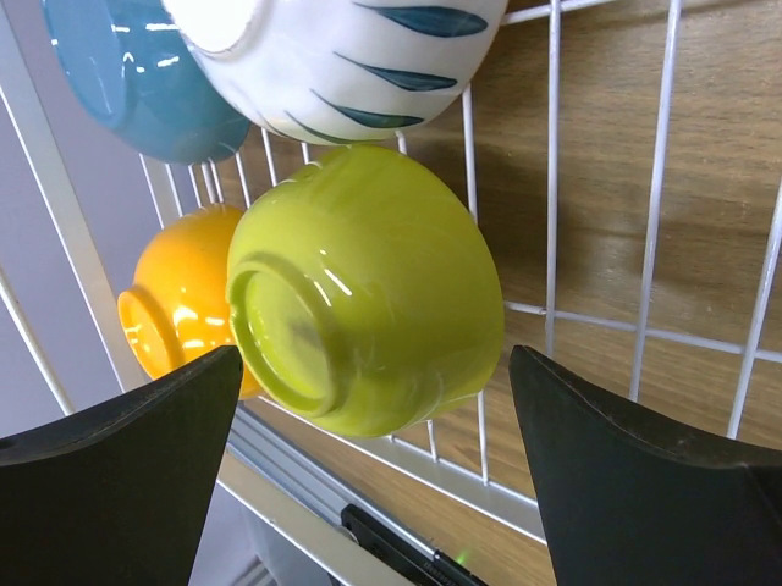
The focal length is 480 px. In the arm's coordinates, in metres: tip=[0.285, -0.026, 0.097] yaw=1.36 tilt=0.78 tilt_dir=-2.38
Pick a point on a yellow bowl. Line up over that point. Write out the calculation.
Yellow bowl: pixel (364, 298)
Spot straight below the gripper: (373, 359)
Offset right in the picture ≈ -0.001 m
Offset up in the picture ≈ 0.021 m
Picture right, in the arm's axes = (cos(yaw), sin(yaw)) = (cos(1.36), sin(1.36)) = (0.209, 0.978)
Picture up, in the arm's axes = (-sin(yaw), cos(yaw)) = (-0.978, 0.209)
Move = offset right * picture right + offset up * picture up = -0.001 * (0.209, 0.978) + 0.021 * (-0.978, 0.209) = (-0.021, 0.003) m
Goal = tip + move = (0.285, -0.026) + (-0.021, 0.003) = (0.264, -0.023) m
Distance to move = sqrt((-0.021)^2 + 0.003^2) = 0.021 m
Lined up before moving (within 0.02 m)? 0.021 >= 0.02, so no
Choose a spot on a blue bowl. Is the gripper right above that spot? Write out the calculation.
Blue bowl: pixel (135, 76)
Spot straight below the gripper: (373, 359)
Offset right in the picture ≈ -0.116 m
Offset up in the picture ≈ 0.078 m
Picture right, in the arm's axes = (cos(yaw), sin(yaw)) = (cos(1.36), sin(1.36)) = (0.209, 0.978)
Picture up, in the arm's axes = (-sin(yaw), cos(yaw)) = (-0.978, 0.209)
Move = offset right * picture right + offset up * picture up = -0.116 * (0.209, 0.978) + 0.078 * (-0.978, 0.209) = (-0.101, -0.097) m
Goal = tip + move = (0.285, -0.026) + (-0.101, -0.097) = (0.184, -0.123) m
Distance to move = sqrt((-0.101)^2 + (-0.097)^2) = 0.140 m
Lined up (within 0.02 m)? 0.140 >= 0.02, so no
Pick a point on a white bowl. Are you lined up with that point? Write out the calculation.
White bowl: pixel (324, 72)
Spot straight below the gripper: (373, 359)
Offset right in the picture ≈ -0.009 m
Offset up in the picture ≈ 0.081 m
Picture right, in the arm's axes = (cos(yaw), sin(yaw)) = (cos(1.36), sin(1.36)) = (0.209, 0.978)
Picture up, in the arm's axes = (-sin(yaw), cos(yaw)) = (-0.978, 0.209)
Move = offset right * picture right + offset up * picture up = -0.009 * (0.209, 0.978) + 0.081 * (-0.978, 0.209) = (-0.081, 0.008) m
Goal = tip + move = (0.285, -0.026) + (-0.081, 0.008) = (0.204, -0.018) m
Distance to move = sqrt((-0.081)^2 + 0.008^2) = 0.081 m
Lined up (within 0.02 m)? 0.081 >= 0.02, so no
